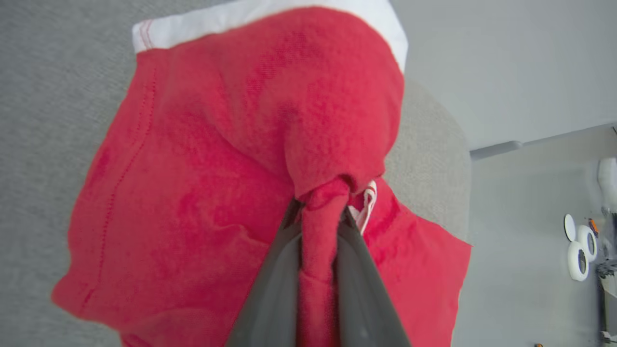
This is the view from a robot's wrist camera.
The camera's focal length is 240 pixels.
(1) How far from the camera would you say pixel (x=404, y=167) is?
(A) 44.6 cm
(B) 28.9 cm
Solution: (B) 28.9 cm
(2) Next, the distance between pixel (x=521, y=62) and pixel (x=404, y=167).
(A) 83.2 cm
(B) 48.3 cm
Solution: (B) 48.3 cm
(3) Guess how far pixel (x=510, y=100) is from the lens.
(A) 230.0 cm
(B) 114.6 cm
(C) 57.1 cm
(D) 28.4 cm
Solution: (C) 57.1 cm
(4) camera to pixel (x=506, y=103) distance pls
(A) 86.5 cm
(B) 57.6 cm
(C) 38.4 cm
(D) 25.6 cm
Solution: (B) 57.6 cm
